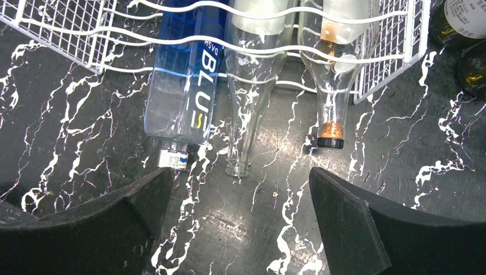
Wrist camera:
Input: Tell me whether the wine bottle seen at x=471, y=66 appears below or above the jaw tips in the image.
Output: above
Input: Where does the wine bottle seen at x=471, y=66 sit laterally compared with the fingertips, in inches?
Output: right: 11.6 inches
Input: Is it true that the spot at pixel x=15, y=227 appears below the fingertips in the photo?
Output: yes
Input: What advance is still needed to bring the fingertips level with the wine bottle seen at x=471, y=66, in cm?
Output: 18.9 centimetres
